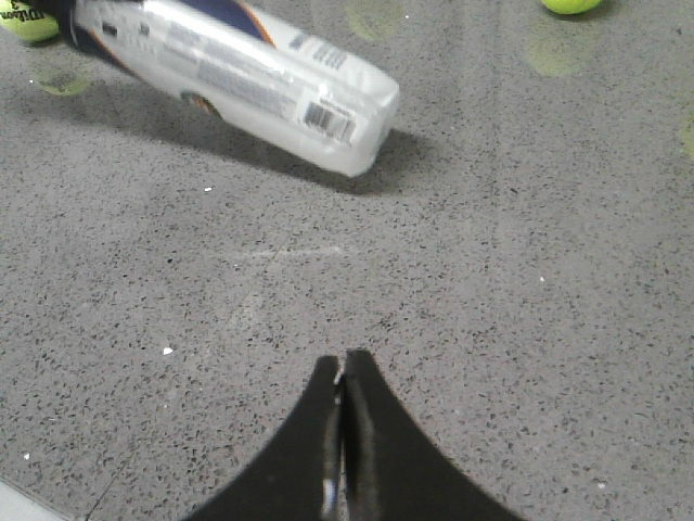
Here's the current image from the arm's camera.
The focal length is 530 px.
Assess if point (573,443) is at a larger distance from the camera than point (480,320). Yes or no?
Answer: no
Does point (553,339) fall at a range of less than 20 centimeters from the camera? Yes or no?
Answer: no
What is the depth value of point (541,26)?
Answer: 49.3 centimeters
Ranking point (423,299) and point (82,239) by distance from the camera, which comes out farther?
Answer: point (82,239)
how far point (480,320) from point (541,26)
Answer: 33.6 centimeters
